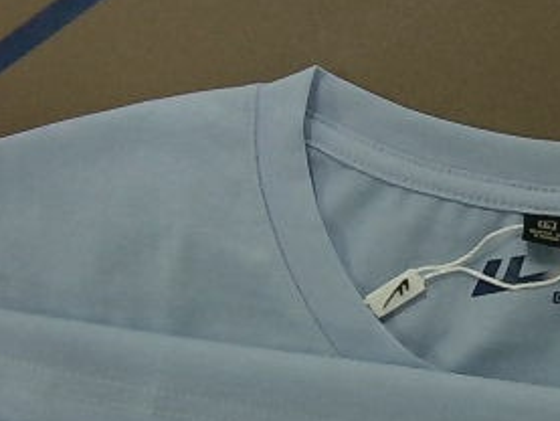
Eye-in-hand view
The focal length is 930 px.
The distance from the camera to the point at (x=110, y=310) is 314 millimetres.
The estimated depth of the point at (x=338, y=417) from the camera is 289 millimetres.
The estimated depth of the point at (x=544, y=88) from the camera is 296 millimetres.
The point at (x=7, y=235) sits 328 millimetres from the camera.
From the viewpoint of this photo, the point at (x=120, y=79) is 331 millimetres away.
